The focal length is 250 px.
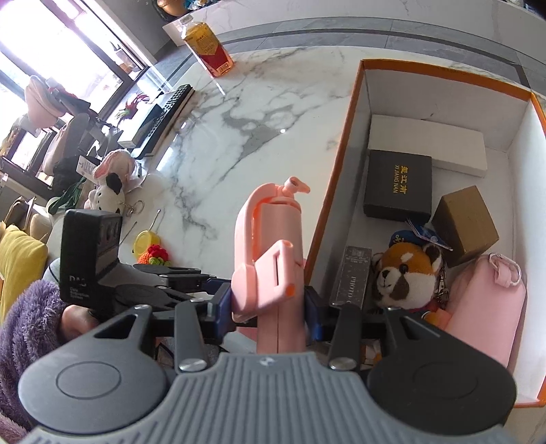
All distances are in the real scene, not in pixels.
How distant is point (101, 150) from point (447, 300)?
6.126ft

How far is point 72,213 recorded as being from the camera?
5.75 inches

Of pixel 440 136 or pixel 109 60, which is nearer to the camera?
pixel 440 136

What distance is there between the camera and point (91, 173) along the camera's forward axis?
47.6 cm

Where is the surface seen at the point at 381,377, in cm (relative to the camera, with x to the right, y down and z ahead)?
(2.7, 3.5, 4.9)

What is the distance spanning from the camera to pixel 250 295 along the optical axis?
0.11 metres

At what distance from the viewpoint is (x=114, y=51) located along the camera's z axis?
6.327 ft

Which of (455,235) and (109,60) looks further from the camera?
(109,60)

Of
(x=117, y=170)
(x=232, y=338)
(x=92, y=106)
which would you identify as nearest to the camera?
(x=232, y=338)

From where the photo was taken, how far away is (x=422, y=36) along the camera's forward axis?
0.86 m

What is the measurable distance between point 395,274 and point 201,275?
0.610 feet

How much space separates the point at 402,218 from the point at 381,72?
165 millimetres

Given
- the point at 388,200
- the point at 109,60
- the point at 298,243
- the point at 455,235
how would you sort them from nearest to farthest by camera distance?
the point at 298,243, the point at 455,235, the point at 388,200, the point at 109,60

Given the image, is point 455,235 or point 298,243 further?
point 455,235

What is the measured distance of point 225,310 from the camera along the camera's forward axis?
0.350 feet

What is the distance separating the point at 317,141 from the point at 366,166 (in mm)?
86

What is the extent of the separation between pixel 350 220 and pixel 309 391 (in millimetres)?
240

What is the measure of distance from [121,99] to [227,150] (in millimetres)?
2438

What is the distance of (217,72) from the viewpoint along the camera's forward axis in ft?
1.70

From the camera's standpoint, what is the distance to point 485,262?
17.1 cm

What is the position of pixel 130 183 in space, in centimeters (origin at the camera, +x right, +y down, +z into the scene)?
(-30.1, -10.2, 49.5)

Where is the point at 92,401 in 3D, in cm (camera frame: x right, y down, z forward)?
(-3.8, 3.7, 3.6)

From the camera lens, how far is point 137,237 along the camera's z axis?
39.0 centimetres
